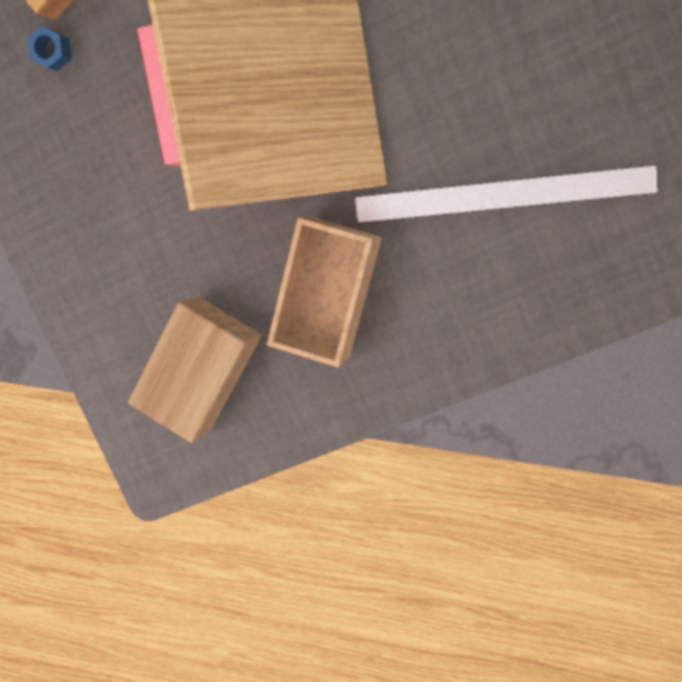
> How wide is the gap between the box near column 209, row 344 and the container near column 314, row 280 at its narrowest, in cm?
1.2
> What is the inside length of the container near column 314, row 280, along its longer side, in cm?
6.5
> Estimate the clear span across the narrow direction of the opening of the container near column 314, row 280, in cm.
3.5
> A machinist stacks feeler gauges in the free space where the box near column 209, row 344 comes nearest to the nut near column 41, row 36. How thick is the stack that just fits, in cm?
14.9
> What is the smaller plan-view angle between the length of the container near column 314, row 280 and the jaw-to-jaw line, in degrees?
73
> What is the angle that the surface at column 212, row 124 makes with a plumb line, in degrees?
45
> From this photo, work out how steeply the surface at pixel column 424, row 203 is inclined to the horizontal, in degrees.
0
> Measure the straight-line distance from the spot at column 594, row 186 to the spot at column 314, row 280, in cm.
15.7
